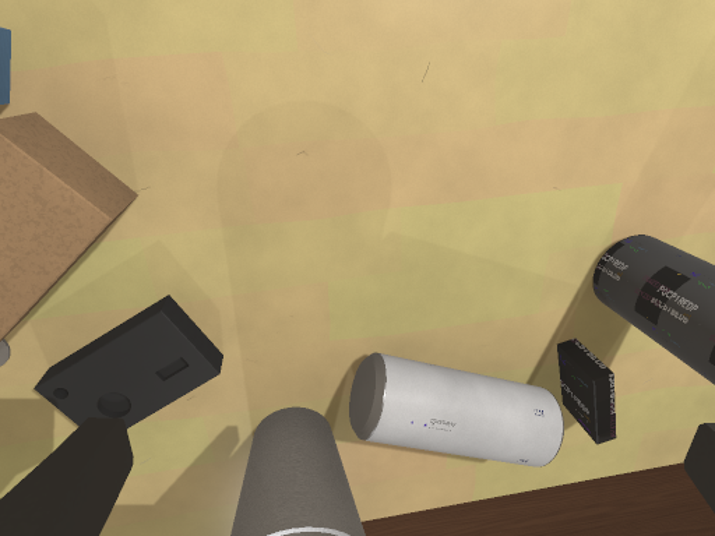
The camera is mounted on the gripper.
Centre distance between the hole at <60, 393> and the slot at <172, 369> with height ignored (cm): 6.2 cm
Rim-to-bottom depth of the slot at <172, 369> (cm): 0.4 cm
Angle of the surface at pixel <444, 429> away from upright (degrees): 80°
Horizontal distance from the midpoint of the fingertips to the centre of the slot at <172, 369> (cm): 13.6 cm
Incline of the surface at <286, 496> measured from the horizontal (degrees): 83°
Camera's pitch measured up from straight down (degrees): 25°
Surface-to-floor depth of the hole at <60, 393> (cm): 0.7 cm
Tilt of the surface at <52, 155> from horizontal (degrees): 90°
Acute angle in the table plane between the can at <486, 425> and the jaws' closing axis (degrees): 18°
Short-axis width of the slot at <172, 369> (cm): 0.8 cm
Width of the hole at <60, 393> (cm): 0.8 cm
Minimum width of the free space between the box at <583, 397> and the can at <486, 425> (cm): 1.8 cm
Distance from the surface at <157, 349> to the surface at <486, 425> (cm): 19.8 cm
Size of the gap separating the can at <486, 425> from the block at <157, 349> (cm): 8.5 cm
